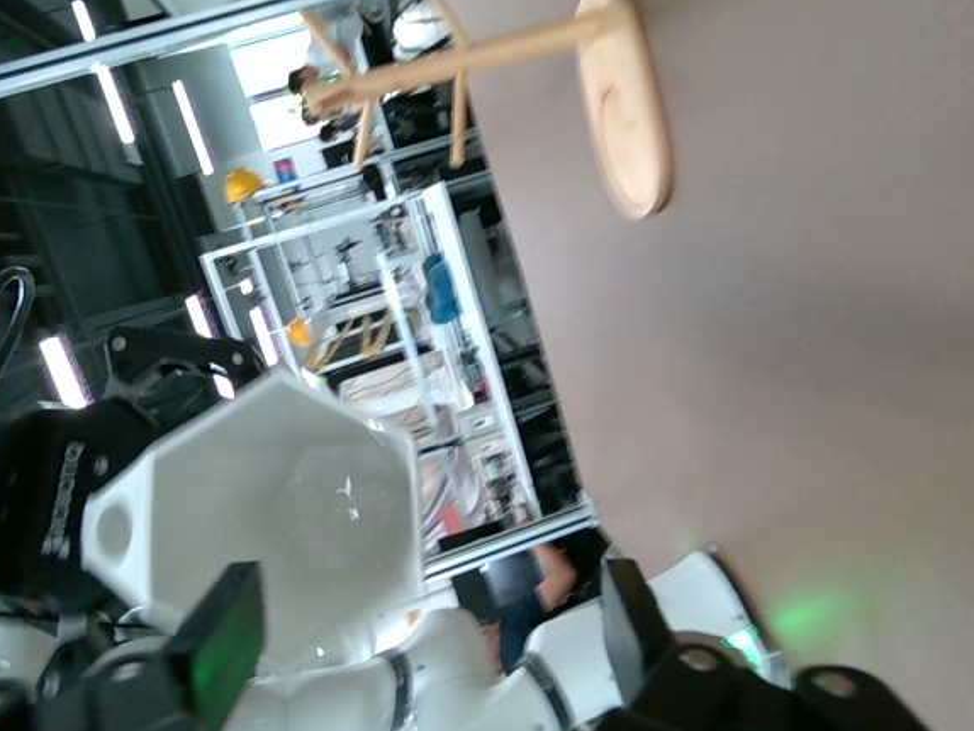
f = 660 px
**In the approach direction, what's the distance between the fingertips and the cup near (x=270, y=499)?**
1.5 centimeters

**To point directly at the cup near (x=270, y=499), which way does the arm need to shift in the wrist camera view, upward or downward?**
up

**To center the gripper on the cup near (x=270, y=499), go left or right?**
left

